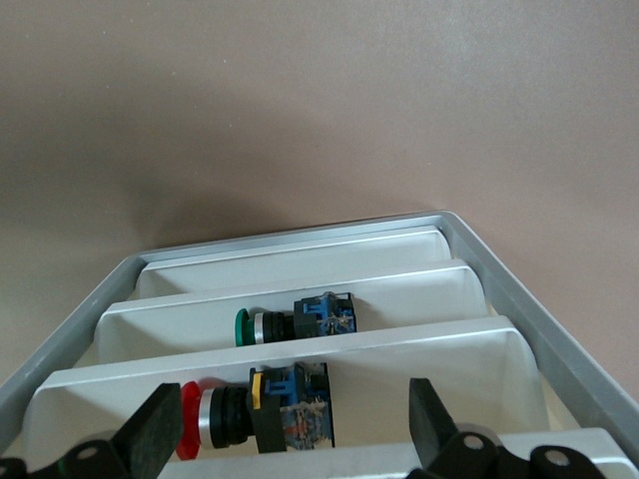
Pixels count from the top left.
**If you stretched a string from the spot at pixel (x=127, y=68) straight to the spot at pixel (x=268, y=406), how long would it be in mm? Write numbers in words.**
Two hundred fifty-eight millimetres.

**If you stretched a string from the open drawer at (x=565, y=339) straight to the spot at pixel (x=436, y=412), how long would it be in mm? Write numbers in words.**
Ninety-one millimetres.

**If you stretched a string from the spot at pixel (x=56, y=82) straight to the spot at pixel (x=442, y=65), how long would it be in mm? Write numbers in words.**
Two hundred eighty-eight millimetres.

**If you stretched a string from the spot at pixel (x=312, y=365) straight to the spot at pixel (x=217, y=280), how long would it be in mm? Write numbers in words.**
One hundred fifty-five millimetres.

